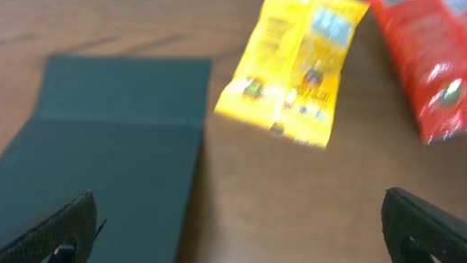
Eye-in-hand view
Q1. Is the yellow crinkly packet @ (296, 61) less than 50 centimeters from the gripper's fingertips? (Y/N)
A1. Y

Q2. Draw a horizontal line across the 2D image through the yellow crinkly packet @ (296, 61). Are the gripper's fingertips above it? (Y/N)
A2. N

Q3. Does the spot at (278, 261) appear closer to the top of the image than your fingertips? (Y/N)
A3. N

